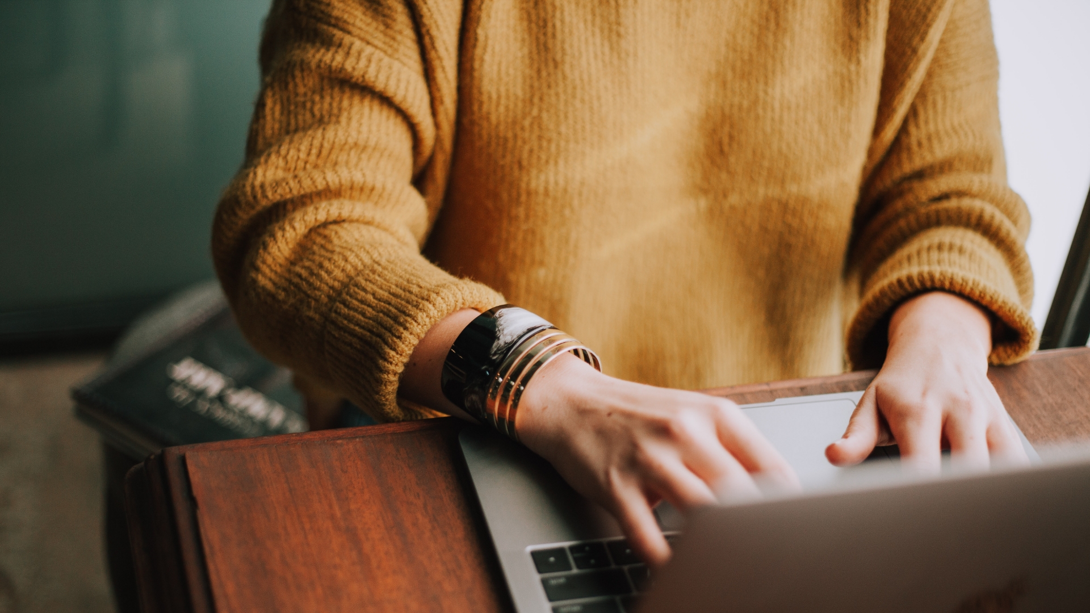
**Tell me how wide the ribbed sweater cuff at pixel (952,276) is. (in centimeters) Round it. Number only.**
10

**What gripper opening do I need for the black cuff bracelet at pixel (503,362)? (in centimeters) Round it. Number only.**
7

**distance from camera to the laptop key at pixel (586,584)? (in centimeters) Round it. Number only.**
42

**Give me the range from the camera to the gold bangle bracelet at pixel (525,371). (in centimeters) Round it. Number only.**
50

